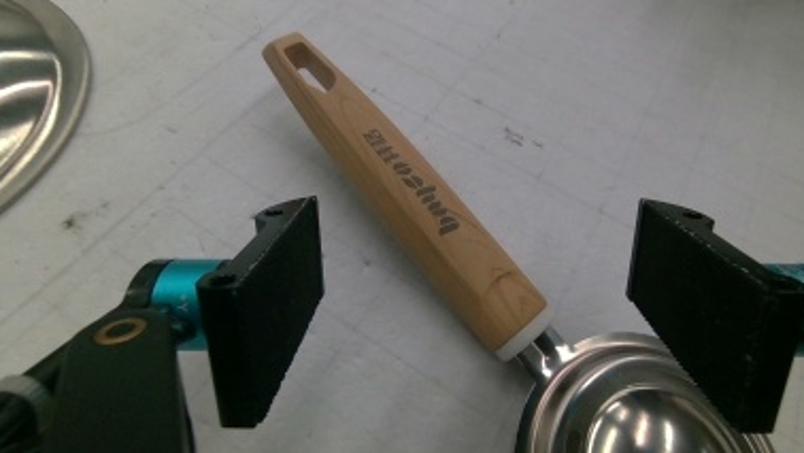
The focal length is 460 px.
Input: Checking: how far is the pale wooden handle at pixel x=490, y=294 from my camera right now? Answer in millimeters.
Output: about 120 millimeters
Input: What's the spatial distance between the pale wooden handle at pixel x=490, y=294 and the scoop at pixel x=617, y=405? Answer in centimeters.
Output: about 4.3 centimeters
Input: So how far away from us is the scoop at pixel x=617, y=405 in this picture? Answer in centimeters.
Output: about 11.8 centimeters
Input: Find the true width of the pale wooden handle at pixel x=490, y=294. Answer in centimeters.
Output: about 2.1 centimeters
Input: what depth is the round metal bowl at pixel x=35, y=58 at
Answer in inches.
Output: about 6.4 inches
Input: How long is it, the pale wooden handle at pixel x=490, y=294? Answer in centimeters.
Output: about 11.9 centimeters
